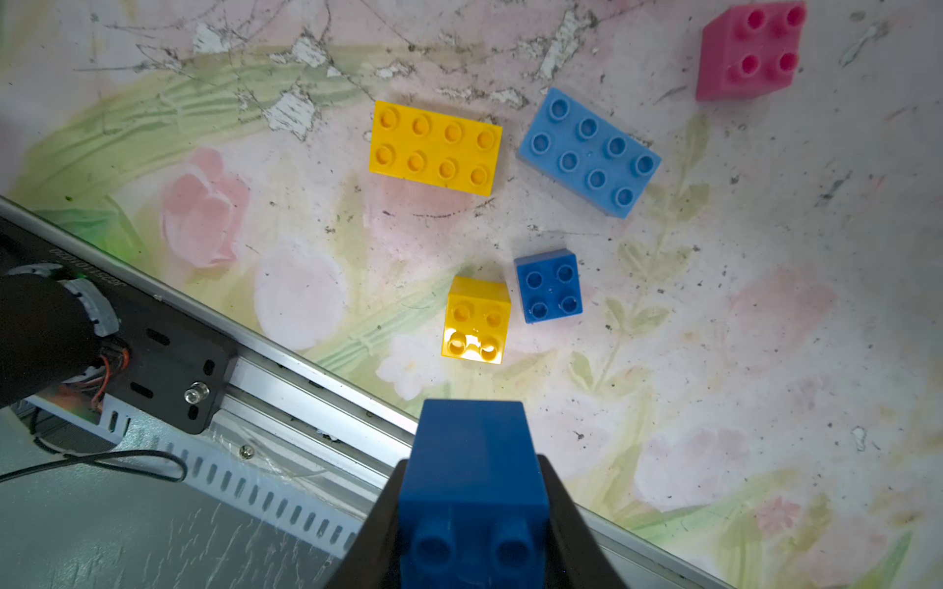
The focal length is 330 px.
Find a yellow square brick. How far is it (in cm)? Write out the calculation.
Pixel: (477, 317)
Endpoints: (445, 315), (508, 325)
Apparent span = sqrt((508 - 445)^2 + (325 - 315)^2) = 64 px
Real span ≈ 3.1 cm
Distance from the camera = focal length * real span / apparent span = 330 * 3.1 / 64 = 16.0 cm
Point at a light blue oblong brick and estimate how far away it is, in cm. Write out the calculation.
Pixel: (590, 153)
Endpoints: (533, 119), (643, 190)
Apparent span = sqrt((643 - 533)^2 + (190 - 119)^2) = 131 px
Real span ≈ 6.4 cm
Distance from the camera = focal length * real span / apparent span = 330 * 6.4 / 131 = 16.1 cm
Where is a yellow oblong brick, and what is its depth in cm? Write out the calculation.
Pixel: (435, 148)
Endpoints: (371, 135), (497, 162)
Apparent span = sqrt((497 - 371)^2 + (162 - 135)^2) = 129 px
Real span ≈ 6.3 cm
Distance from the camera = focal length * real span / apparent span = 330 * 6.3 / 129 = 16.1 cm
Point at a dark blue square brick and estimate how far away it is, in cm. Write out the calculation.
Pixel: (548, 285)
Endpoints: (520, 291), (579, 281)
Apparent span = sqrt((579 - 520)^2 + (291 - 281)^2) = 60 px
Real span ≈ 3.2 cm
Distance from the camera = focal length * real span / apparent span = 330 * 3.2 / 60 = 17.6 cm
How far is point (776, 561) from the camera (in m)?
0.239
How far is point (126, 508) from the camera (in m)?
0.247
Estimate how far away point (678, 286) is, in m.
0.194
